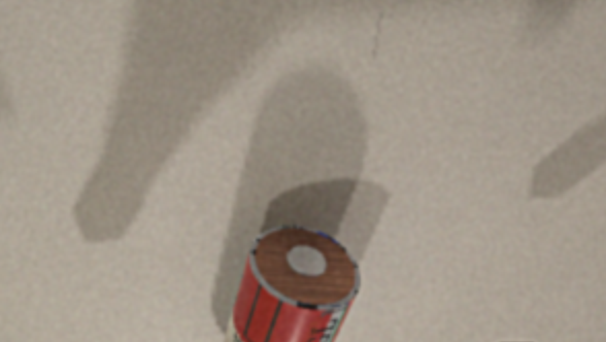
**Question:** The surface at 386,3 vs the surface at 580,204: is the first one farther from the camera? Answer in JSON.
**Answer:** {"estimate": false}

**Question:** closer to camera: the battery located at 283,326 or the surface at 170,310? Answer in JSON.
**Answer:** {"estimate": "battery located at 283,326"}

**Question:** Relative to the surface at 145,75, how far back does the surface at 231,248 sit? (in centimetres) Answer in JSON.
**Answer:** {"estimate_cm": 3.0}

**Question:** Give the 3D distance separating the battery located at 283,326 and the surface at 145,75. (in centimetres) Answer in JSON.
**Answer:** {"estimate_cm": 5.9}

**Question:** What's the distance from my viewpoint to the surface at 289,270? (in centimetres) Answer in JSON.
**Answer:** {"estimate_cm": 11.7}

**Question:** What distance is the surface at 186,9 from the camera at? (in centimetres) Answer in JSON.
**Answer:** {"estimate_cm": 9.6}

